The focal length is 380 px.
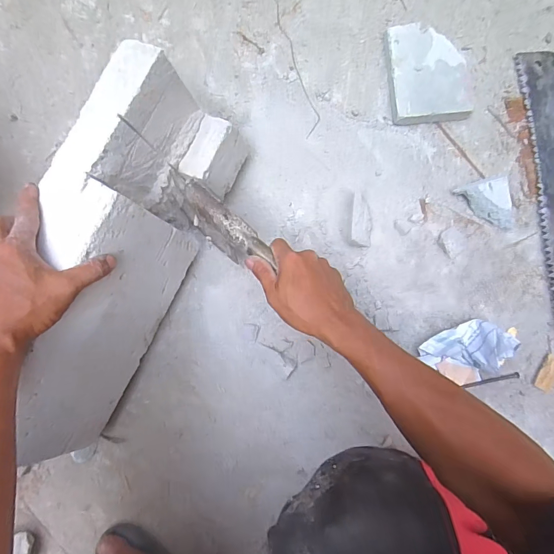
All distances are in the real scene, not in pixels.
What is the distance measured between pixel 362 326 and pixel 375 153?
32.8 cm

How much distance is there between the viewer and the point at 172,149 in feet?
1.660

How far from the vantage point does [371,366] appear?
383 millimetres

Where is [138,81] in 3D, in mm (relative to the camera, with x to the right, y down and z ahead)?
(-151, -213, 416)

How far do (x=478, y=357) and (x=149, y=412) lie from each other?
0.486 metres

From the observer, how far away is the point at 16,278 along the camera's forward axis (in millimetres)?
344

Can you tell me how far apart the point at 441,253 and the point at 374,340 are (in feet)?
0.851

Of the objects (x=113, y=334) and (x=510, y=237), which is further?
(x=510, y=237)

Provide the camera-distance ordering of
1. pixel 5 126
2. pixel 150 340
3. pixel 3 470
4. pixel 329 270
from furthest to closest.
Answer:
1. pixel 5 126
2. pixel 150 340
3. pixel 329 270
4. pixel 3 470

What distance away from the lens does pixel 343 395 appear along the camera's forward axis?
1.872 feet

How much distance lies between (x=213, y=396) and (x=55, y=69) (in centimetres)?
59.7

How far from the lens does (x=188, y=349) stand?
58.1 cm

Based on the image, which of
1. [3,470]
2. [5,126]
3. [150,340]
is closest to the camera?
[3,470]

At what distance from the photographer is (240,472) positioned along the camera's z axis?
1.811 ft

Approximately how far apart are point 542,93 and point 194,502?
822 millimetres

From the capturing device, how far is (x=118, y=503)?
558 mm

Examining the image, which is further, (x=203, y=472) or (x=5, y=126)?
(x=5, y=126)

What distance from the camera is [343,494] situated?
0.702ft

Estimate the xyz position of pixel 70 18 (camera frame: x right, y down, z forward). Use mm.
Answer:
(-349, -438, 646)

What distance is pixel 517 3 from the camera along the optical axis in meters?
0.634

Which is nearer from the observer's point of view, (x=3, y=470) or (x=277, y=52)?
(x=3, y=470)

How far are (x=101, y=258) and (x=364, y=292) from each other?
0.368 metres

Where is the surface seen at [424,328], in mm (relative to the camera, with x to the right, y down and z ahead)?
(224, 78, 579)
